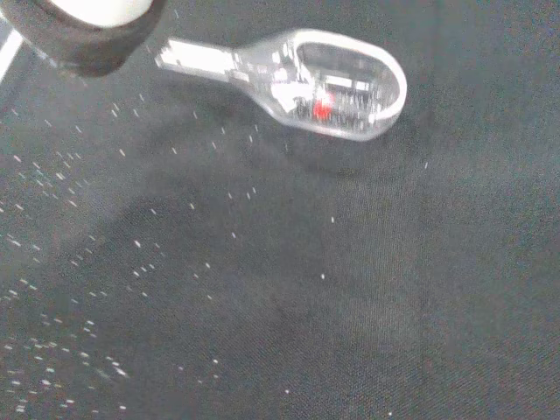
How far into the scene is the surface at (542, 192), counting from the camera (centimetres)? 21.1 cm.
How far into the scene is the surface at (384, 334), counting from the camera (centimetres)? 18.7 cm.
How far into the scene is the surface at (164, 189), counting from the camera (centimetres)? 22.3 cm.
How far into the scene is the surface at (248, 217), counting from the camera (centimetres)? 21.4 cm.
How far into the scene is the surface at (340, 275), counting from the camera (centimetres)? 19.9 cm.
How far into the scene is the surface at (101, 291), counting from the camera (centimetres)? 20.3 cm.
